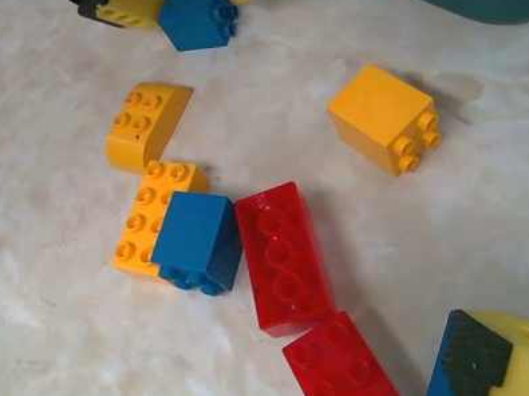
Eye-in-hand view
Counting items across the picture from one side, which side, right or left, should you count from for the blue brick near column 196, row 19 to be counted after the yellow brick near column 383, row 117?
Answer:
right
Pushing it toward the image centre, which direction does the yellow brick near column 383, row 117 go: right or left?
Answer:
left
